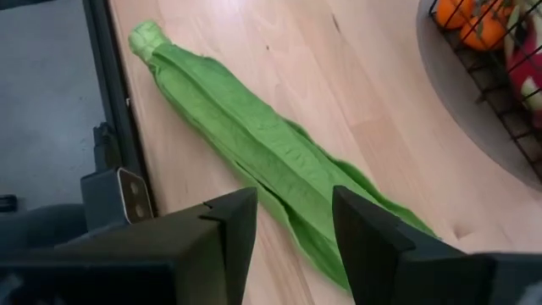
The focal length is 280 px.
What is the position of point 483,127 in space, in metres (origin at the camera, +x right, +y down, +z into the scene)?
(0.226, -0.026, 0.284)

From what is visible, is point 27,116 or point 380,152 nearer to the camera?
point 380,152

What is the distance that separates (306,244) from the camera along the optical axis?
0.218 m

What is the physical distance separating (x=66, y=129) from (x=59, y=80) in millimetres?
258

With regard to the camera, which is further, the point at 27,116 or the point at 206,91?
the point at 27,116

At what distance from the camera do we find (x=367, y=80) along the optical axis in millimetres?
294

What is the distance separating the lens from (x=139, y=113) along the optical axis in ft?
0.871

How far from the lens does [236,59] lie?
0.292m

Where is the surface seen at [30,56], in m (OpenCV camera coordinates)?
(-1.133, -0.452, 1.279)

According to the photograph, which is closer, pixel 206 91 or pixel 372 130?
pixel 206 91

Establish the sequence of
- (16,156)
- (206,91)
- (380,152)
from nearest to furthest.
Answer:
(206,91), (380,152), (16,156)

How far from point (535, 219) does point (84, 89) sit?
59.77 inches

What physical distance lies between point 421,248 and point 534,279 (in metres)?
0.023

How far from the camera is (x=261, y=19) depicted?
0.313 meters

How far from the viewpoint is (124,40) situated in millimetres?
292

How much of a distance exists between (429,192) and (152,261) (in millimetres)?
278

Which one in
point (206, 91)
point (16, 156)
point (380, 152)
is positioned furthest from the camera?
point (16, 156)

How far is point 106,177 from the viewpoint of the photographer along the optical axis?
18.4 centimetres

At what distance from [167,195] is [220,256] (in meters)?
0.197

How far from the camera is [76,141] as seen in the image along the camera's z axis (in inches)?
45.82

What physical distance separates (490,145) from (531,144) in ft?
0.146

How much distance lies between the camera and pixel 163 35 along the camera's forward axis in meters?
0.239

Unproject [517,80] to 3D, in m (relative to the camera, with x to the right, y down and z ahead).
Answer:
(0.239, -0.068, 0.260)
